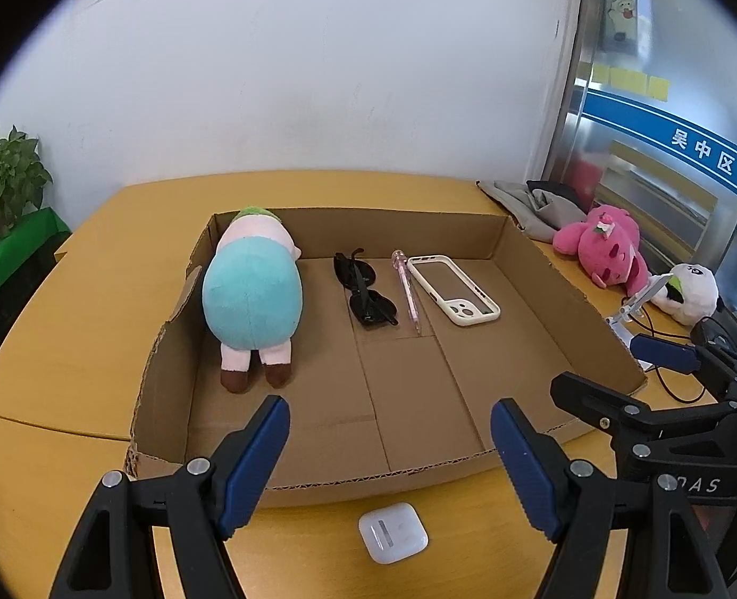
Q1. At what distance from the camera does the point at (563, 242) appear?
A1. 56.8 cm

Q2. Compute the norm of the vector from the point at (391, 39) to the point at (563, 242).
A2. 66.2 cm

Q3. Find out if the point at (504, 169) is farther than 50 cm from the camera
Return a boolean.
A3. true

